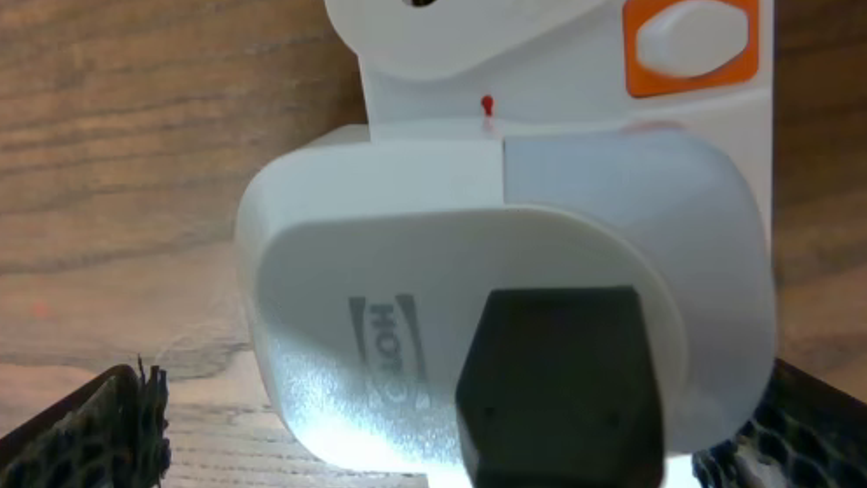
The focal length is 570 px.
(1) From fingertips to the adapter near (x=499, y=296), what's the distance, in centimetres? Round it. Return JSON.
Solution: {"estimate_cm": 4}
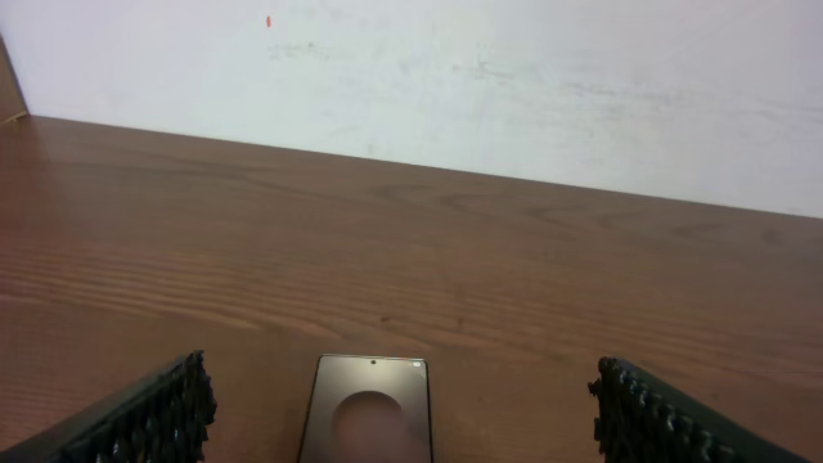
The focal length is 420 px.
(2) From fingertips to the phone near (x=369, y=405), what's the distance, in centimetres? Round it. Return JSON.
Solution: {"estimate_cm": 19}
